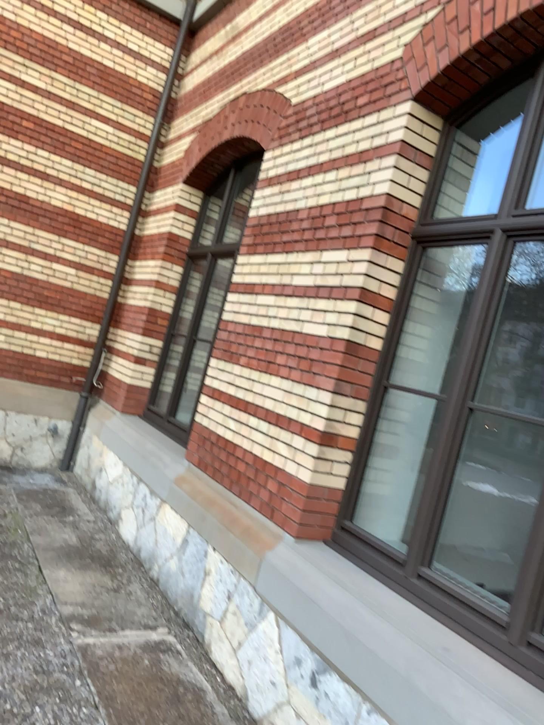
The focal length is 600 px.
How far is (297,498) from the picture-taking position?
3.18 meters

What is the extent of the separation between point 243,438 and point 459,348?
1.54 m

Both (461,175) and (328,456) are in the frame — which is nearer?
(328,456)

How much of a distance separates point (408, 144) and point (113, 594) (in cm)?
320

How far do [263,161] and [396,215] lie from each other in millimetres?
1648

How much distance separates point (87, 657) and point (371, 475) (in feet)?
5.69

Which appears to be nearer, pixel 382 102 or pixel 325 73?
pixel 382 102

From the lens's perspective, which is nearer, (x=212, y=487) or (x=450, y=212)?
(x=450, y=212)

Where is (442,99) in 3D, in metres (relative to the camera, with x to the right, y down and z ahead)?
(0.88, -1.32, 3.12)

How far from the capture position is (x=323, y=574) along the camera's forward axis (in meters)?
2.80

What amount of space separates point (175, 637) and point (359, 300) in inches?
86.1

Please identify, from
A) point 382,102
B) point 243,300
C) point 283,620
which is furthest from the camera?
point 243,300

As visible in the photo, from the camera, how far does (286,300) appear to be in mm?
3695

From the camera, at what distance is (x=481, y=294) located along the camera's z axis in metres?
2.73

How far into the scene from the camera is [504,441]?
476 centimetres

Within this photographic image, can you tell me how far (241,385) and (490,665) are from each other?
221cm

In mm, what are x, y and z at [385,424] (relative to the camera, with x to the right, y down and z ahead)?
(633, 389, 3348)

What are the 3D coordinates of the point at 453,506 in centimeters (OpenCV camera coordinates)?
(149, 124, 493)

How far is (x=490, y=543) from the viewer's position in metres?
4.79

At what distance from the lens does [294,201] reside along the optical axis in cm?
388

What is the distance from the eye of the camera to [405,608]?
2506mm

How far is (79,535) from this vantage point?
4.61 m

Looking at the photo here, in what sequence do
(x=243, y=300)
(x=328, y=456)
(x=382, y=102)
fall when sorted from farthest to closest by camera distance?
(x=243, y=300)
(x=382, y=102)
(x=328, y=456)
